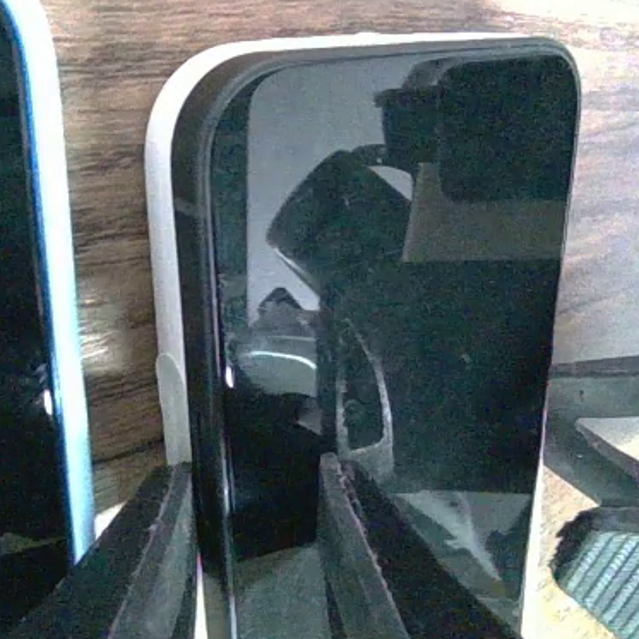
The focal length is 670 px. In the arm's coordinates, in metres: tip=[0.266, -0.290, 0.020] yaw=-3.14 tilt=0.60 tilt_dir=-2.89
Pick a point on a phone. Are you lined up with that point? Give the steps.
Phone: at (360, 192)
Where the gripper would land if lowered vertically: (256, 504)
Error right in the image ≈ 0.014 m
Error up in the image ≈ 0.044 m
Image right, in the arm's axes = (cos(yaw), sin(yaw)) = (cos(-3.14), sin(-3.14)) = (-1.000, -0.002)
Image up, in the arm's axes = (-sin(yaw), cos(yaw)) = (0.002, -1.000)
Move = error right × image right + error up × image up = 0.014 × (-1.000, -0.002) + 0.044 × (0.002, -1.000) = (-0.014, -0.044) m
Target = tip + move = (0.266, -0.290) + (-0.014, -0.044) = (0.252, -0.334) m
Distance to move = √((-0.014)² + (-0.044)²) = 0.046 m
Lined up (within 0.02 m)? 0.046 ≥ 0.02, so no
